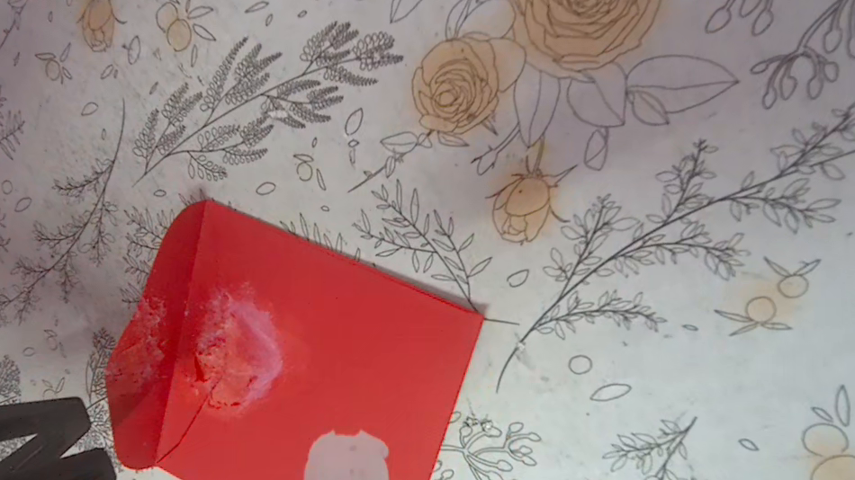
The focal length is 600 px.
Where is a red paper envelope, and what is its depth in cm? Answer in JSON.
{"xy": [277, 346], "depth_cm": 21.8}
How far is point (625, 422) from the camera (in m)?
0.18
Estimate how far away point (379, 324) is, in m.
0.20
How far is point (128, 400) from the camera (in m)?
0.23
